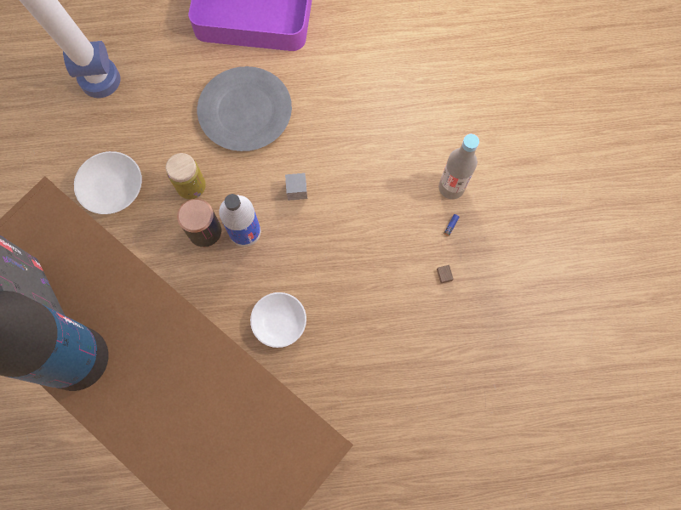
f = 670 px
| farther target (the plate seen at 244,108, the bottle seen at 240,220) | the plate |
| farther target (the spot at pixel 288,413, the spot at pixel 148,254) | the spot at pixel 148,254 |
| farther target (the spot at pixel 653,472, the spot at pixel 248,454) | the spot at pixel 653,472 |
